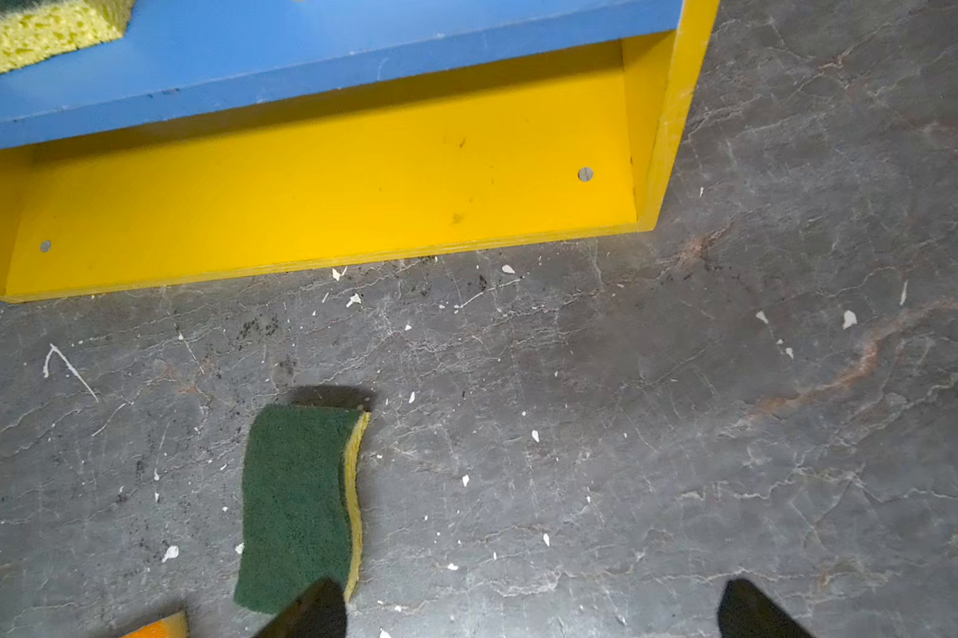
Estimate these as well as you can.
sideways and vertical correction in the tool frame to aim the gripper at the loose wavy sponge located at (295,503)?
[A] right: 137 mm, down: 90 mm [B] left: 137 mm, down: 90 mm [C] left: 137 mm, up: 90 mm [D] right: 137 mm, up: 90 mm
B

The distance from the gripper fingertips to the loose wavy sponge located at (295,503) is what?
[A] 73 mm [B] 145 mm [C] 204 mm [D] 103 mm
C

